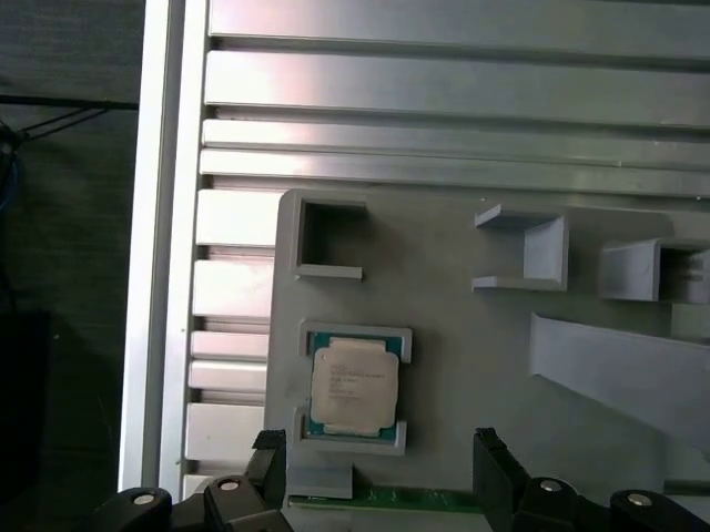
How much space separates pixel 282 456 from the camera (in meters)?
0.14

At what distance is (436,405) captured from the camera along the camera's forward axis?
23.6cm

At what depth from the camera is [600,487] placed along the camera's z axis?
236mm

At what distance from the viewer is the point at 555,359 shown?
0.21 m

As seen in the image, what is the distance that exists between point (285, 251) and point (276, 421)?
92mm

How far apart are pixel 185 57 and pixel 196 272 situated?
0.404 ft

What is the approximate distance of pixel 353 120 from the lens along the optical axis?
25.1 centimetres

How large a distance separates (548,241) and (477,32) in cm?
13.0

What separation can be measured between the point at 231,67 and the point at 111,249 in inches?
39.79

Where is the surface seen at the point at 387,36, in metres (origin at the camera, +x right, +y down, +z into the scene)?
(0.020, -0.134, 0.250)

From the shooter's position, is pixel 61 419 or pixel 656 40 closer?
pixel 656 40

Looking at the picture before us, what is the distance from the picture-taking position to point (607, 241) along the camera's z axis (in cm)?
23.9

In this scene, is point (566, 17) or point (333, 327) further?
point (566, 17)

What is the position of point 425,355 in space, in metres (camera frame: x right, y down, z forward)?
(0.039, 0.046, 0.237)

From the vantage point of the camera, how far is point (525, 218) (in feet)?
0.68

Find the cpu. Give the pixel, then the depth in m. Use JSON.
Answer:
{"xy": [353, 382], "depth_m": 0.221}

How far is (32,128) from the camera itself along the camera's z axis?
3.303 feet

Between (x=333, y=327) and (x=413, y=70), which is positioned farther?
(x=413, y=70)
